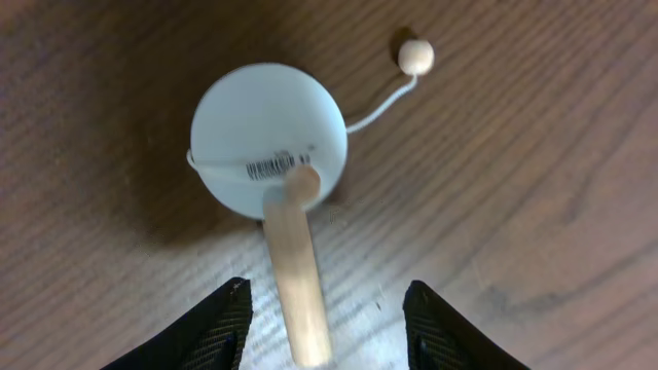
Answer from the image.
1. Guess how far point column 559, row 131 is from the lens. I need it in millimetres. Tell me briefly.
Point column 559, row 131 sits 139 millimetres from the camera.
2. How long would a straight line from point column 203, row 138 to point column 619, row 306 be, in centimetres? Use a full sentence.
The direct distance between point column 203, row 138 and point column 619, row 306 works out to 20.8 centimetres.
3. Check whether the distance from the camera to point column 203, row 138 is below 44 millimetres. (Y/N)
N
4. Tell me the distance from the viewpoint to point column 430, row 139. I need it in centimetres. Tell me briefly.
Point column 430, row 139 is at a depth of 12.9 centimetres.
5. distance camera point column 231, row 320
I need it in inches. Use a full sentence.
Relative to the camera, point column 231, row 320 sits at a depth of 3.2 inches.
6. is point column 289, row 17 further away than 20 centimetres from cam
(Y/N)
N
